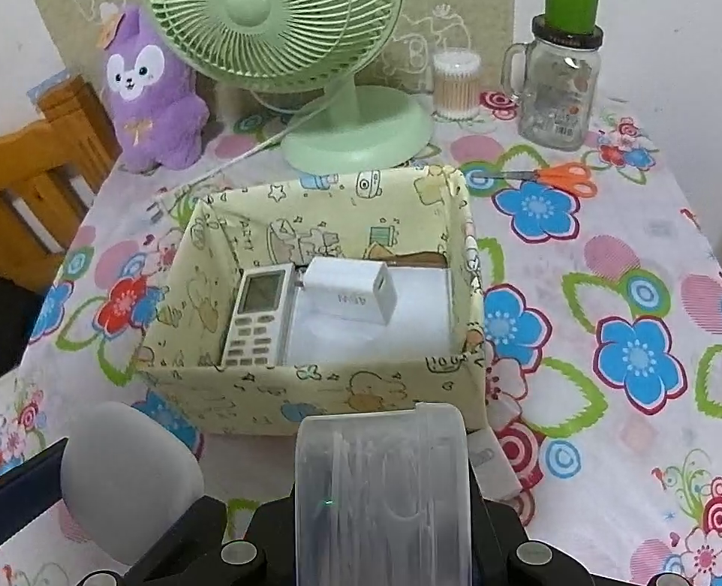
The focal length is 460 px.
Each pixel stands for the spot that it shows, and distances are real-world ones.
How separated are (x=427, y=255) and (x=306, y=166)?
199 mm

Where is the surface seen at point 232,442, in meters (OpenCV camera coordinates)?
(-0.096, 0.107, 0.317)

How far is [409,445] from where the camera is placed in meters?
0.078

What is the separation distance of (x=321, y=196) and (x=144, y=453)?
239mm

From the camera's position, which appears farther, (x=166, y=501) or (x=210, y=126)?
(x=210, y=126)

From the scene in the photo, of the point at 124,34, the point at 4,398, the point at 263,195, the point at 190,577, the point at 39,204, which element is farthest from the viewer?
the point at 39,204

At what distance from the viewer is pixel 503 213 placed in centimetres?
41.3

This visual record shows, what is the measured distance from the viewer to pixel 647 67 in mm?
494

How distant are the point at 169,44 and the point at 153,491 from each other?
0.393m

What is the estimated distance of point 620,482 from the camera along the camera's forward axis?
0.255 m

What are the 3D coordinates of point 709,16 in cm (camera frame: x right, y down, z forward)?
(45.1, -39.5, 40.4)

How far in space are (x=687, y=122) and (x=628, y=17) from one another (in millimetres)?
210

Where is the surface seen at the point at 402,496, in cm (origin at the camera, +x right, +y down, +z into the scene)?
(0.7, 3.5, 7.3)

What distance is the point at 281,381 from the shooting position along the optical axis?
0.232 m

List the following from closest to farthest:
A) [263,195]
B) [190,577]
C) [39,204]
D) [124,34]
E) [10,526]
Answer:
1. [190,577]
2. [10,526]
3. [263,195]
4. [124,34]
5. [39,204]

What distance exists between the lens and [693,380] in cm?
28.7

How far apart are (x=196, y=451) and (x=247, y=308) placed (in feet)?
0.384

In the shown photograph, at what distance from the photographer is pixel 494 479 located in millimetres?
250

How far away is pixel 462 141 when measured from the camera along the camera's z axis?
0.490 meters

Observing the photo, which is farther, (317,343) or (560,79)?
(560,79)

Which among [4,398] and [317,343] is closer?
[317,343]

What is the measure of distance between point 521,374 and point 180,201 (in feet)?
1.348

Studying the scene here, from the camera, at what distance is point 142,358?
0.252 m
